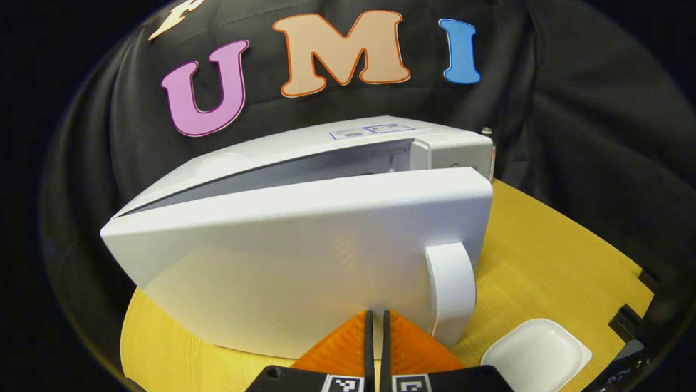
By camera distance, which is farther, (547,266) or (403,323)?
(547,266)

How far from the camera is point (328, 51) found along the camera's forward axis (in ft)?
1.590

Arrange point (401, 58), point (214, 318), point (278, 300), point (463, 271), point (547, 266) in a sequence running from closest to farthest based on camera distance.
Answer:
point (463, 271), point (278, 300), point (214, 318), point (547, 266), point (401, 58)

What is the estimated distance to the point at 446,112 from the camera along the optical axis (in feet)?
1.952

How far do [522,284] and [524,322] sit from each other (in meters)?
0.086

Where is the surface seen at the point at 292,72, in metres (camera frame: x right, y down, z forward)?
(-0.157, -0.370, 0.505)

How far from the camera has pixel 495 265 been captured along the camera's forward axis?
312mm

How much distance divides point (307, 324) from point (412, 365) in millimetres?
98

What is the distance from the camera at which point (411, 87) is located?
21.72 inches

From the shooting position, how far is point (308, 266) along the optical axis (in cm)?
11.7

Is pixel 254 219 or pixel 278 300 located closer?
pixel 254 219

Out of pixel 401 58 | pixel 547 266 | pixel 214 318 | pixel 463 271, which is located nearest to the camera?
pixel 463 271

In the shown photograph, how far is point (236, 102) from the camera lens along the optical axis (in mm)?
526

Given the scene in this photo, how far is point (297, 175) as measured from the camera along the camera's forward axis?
0.620 ft

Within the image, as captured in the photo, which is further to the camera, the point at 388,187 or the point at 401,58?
the point at 401,58

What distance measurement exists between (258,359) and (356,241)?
27.3cm

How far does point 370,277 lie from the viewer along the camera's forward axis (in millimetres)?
119

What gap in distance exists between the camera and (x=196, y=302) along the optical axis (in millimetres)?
145

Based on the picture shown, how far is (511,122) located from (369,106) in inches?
21.05

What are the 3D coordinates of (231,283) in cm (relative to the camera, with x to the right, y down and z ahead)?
(-8.1, 6.3, 12.8)

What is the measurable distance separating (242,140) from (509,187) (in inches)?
31.21

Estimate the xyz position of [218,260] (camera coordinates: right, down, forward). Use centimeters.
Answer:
(-8.2, 4.2, 12.0)

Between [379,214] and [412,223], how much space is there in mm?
17
